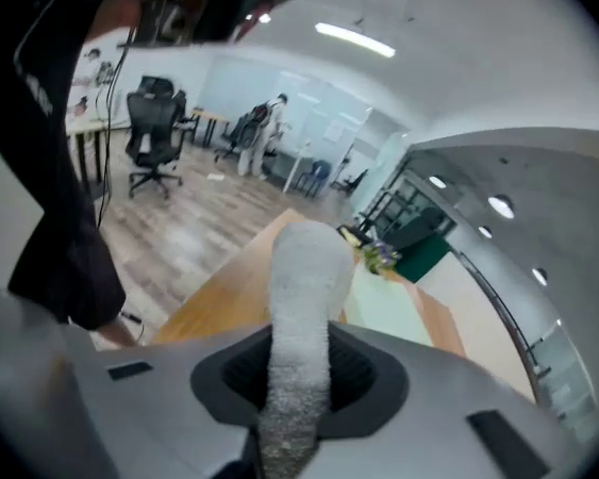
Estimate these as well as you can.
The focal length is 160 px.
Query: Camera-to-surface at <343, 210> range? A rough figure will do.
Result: 13 ft
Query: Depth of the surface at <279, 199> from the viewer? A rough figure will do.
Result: 9 ft
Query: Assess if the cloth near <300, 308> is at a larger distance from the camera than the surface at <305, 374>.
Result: Yes
